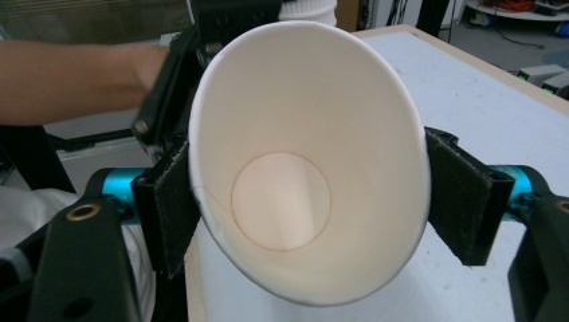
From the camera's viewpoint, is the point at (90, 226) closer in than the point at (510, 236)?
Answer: yes
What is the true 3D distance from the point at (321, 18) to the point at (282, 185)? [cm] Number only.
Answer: 15
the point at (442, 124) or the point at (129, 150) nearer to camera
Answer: point at (442, 124)
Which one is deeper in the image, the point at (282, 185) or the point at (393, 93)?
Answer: point at (282, 185)
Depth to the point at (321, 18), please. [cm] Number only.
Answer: 23
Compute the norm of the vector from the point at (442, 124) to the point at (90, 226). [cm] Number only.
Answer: 43
